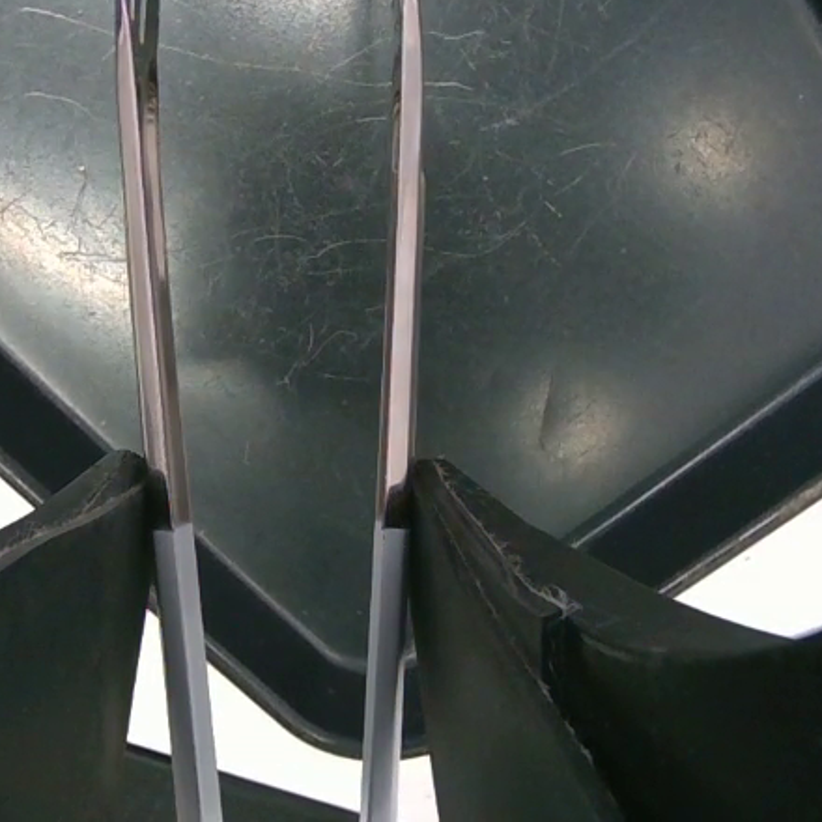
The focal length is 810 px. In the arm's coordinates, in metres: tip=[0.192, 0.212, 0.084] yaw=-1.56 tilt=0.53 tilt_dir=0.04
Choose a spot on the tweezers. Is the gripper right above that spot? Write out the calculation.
Tweezers: at (191, 714)
Where the gripper would land: (285, 344)
Gap right in the picture ≈ -0.012 m
Gap up in the picture ≈ -0.029 m
Picture right, in the arm's axes = (cos(yaw), sin(yaw)) = (cos(-1.56), sin(-1.56)) = (0.011, -1.000)
Picture up, in the arm's axes = (-sin(yaw), cos(yaw)) = (1.000, 0.011)
Move = gap right × picture right + gap up × picture up = -0.012 × (0.011, -1.000) + (-0.029) × (1.000, 0.011) = (-0.029, 0.012) m
Goal = tip + move = (0.192, 0.212) + (-0.029, 0.012) = (0.163, 0.224) m
Distance to move = √((-0.029)² + 0.012²) = 0.031 m
Lined up (within 0.02 m)? 0.031 ≥ 0.02, so no
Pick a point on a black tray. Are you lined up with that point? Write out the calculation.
Black tray: at (746, 195)
Where the gripper would land: (285, 344)
Gap right in the picture ≈ 0.120 m
Gap up in the picture ≈ 0.041 m
Picture right, in the arm's axes = (cos(yaw), sin(yaw)) = (cos(-1.56), sin(-1.56)) = (0.011, -1.000)
Picture up, in the arm's axes = (-sin(yaw), cos(yaw)) = (1.000, 0.011)
Move = gap right × picture right + gap up × picture up = 0.120 × (0.011, -1.000) + 0.041 × (1.000, 0.011) = (0.042, -0.120) m
Goal = tip + move = (0.192, 0.212) + (0.042, -0.120) = (0.234, 0.092) m
Distance to move = √(0.042² + (-0.120)²) = 0.127 m
Lined up (within 0.02 m)? 0.127 ≥ 0.02, so no
